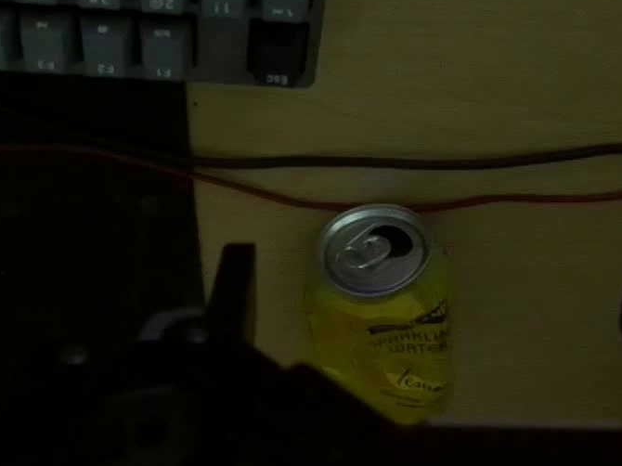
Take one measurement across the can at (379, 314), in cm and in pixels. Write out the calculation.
Real size ≈ 6.8 cm
Opposite edges: (306, 316), (450, 313)
Apparent size = √((450 − 306)² + (316 − 313)²) = 144 px
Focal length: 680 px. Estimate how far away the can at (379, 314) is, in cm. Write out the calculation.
Depth = focal length × real size / apparent size = 680 × 6.8 / 144 = 32.1 cm
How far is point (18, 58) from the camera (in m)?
0.249
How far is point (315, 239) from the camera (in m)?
0.344
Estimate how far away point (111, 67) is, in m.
0.246
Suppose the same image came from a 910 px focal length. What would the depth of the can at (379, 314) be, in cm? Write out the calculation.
Depth = focal length × real size / apparent size = 910 × 6.8 / 144 = 43.0 cm
